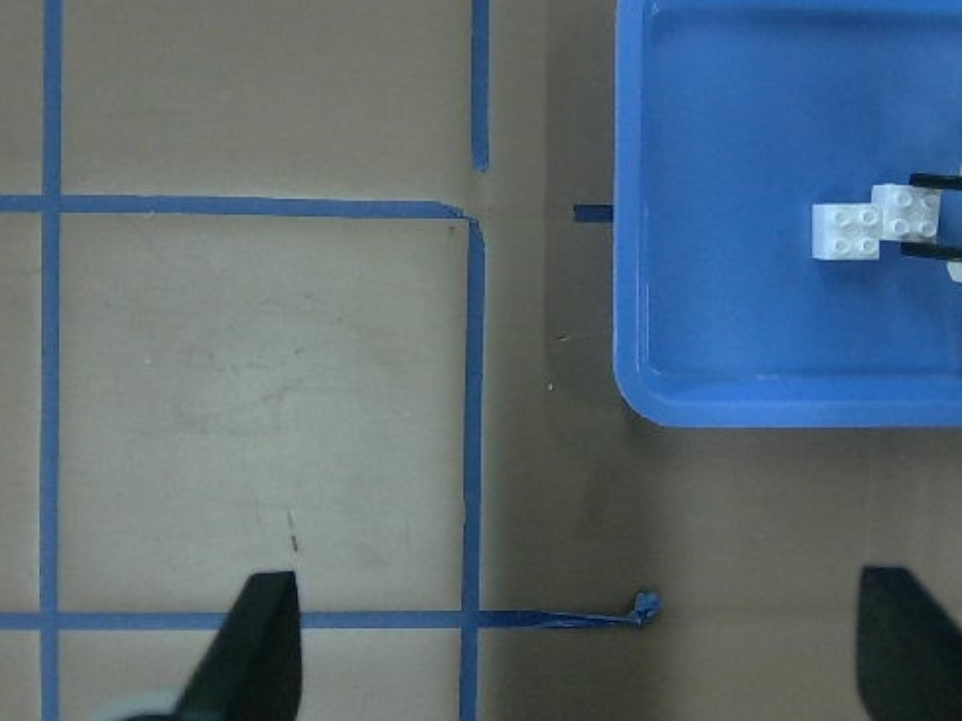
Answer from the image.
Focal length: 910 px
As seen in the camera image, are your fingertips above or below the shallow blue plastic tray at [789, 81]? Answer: Below
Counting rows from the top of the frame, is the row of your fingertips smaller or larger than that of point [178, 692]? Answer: Smaller
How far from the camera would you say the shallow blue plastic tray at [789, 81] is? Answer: 53.8 cm
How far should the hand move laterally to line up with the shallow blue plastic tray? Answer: 14.8 cm to the right
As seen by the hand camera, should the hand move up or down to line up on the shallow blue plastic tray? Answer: Up
